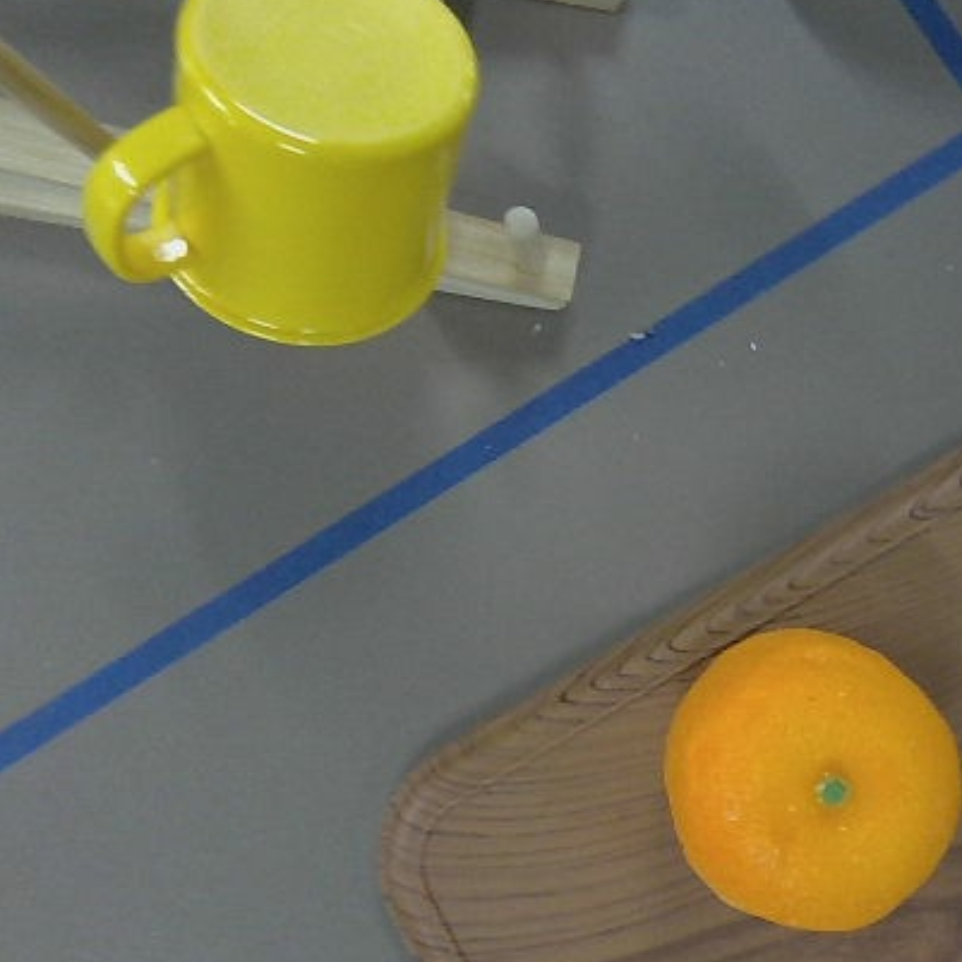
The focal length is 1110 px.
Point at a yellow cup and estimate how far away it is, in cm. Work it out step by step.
Pixel: (301, 161)
Opposite edges: (175, 86), (445, 205)
Size in pixels = sqrt((445 - 175)^2 + (205 - 86)^2) = 295 px
Actual size ≈ 6.0 cm
Distance from the camera = focal length * actual size / size in pixels = 1110 * 6.0 / 295 = 22.6 cm
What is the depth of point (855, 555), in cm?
30.6
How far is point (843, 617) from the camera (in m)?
0.304
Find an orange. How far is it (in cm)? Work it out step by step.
Pixel: (812, 761)
Opposite edges: (700, 674), (915, 889)
Size in pixels = sqrt((915 - 700)^2 + (889 - 674)^2) = 304 px
Actual size ≈ 6.7 cm
Distance from the camera = focal length * actual size / size in pixels = 1110 * 6.7 / 304 = 24.5 cm
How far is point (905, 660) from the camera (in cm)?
30.3
